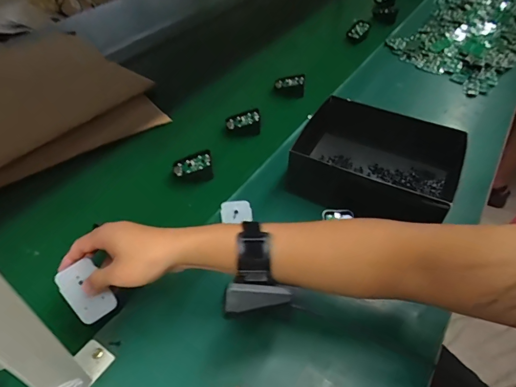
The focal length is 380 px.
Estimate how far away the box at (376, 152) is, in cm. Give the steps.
Endpoints: (294, 143), (457, 188)
Physical span ≈ 27.4 cm
Span in the image = sqrt((457 - 294)^2 + (188 - 143)^2) = 169 px
Depth = focal length * physical span / span in the image = 380 * 27.4 / 169 = 61.6 cm
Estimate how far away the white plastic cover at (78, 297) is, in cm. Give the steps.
Endpoints: (69, 265), (102, 317)
Physical span ≈ 7.0 cm
Span in the image = sqrt((102 - 69)^2 + (317 - 265)^2) = 62 px
Depth = focal length * physical span / span in the image = 380 * 7.0 / 62 = 42.9 cm
